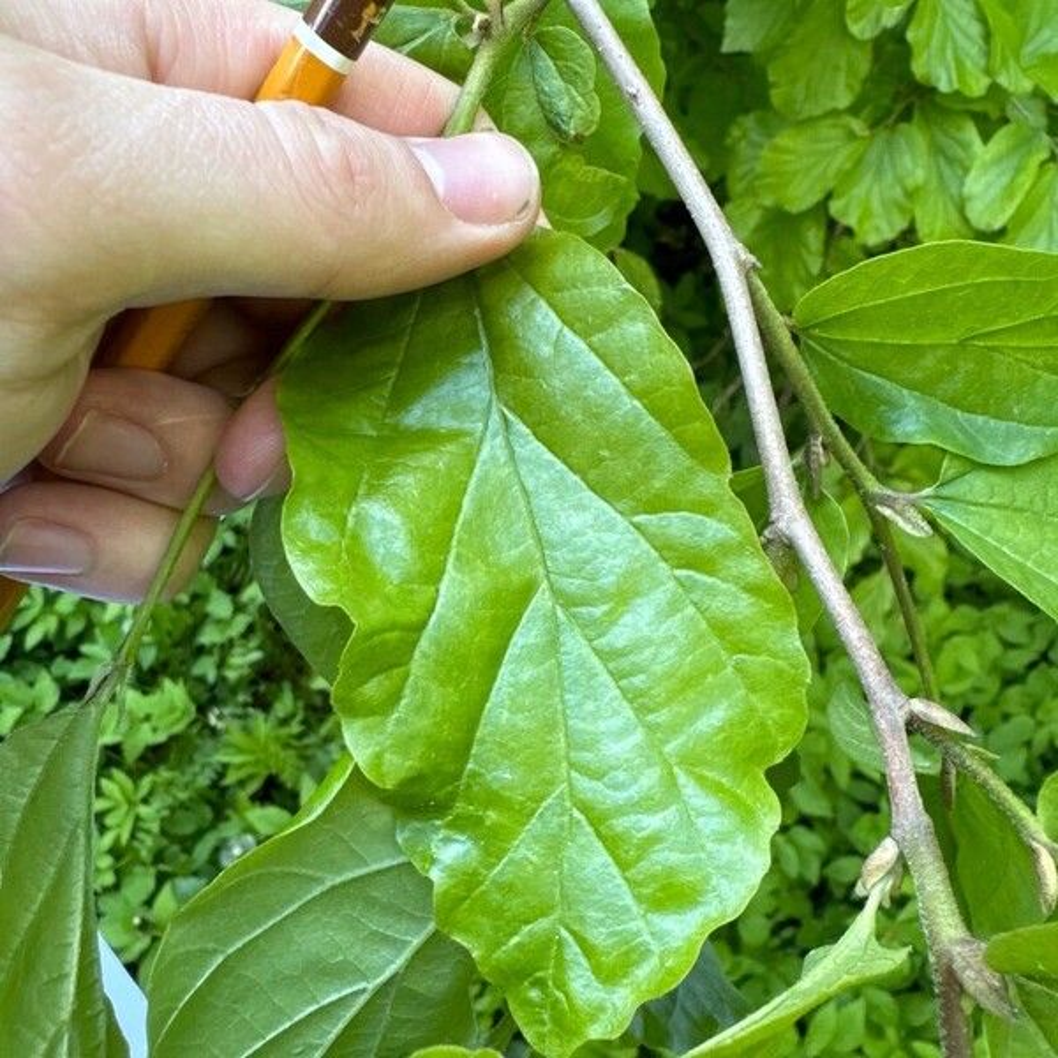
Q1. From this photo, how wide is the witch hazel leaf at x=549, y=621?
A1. about 58 millimetres

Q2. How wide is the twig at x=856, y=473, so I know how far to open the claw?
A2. about 3 millimetres

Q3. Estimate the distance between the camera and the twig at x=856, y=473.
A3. about 312 millimetres

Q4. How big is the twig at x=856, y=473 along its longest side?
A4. about 66 millimetres

